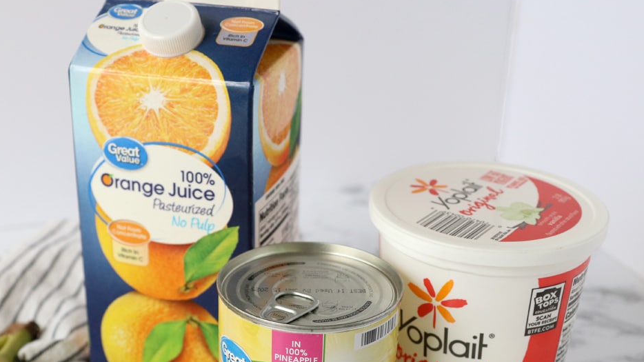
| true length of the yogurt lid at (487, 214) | 12.0 centimetres |
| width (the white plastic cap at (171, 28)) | 3.2 centimetres |
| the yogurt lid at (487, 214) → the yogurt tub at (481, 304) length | 5.4 centimetres |
